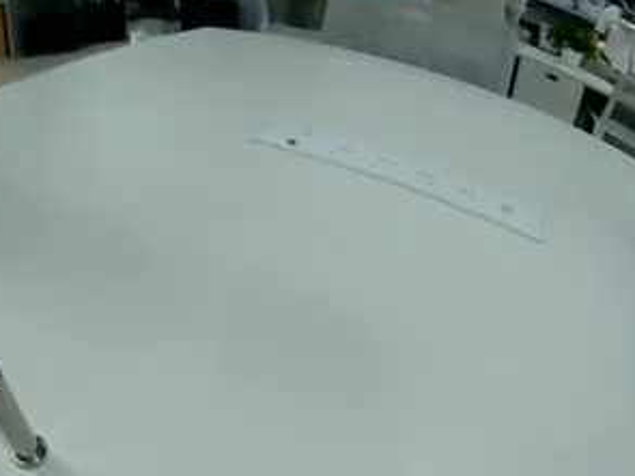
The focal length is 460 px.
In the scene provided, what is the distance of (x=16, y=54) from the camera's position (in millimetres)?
3715

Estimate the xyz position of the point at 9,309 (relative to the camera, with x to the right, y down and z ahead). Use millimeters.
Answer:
(-171, 36, 212)

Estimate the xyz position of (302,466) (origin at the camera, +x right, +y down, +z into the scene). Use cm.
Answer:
(-0.3, 9.3, 17.2)

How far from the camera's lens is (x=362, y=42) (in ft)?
3.444

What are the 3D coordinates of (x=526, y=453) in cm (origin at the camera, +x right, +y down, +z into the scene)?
(11.3, 9.9, 19.7)

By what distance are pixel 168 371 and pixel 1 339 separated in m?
0.097

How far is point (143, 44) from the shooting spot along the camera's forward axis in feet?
2.807

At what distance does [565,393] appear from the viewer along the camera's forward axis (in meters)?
0.236

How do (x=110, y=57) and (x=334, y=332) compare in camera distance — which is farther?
(x=110, y=57)

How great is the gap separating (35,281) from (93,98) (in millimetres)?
381

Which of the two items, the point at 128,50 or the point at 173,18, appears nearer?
the point at 128,50

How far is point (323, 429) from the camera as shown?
0.190 m

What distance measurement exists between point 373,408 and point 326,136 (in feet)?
1.101

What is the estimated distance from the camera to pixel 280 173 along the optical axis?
394mm

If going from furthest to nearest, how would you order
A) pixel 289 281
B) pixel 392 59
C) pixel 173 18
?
1. pixel 173 18
2. pixel 392 59
3. pixel 289 281

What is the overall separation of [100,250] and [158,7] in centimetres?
472.5

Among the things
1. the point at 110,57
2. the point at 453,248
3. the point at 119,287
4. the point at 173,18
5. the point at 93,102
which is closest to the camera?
the point at 119,287

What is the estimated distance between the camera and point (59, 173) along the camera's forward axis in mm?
352

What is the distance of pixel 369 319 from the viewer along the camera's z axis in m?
0.256

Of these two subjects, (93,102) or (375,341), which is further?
(93,102)

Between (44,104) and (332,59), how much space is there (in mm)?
557

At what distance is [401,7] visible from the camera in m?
0.986

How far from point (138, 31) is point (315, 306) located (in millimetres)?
4777
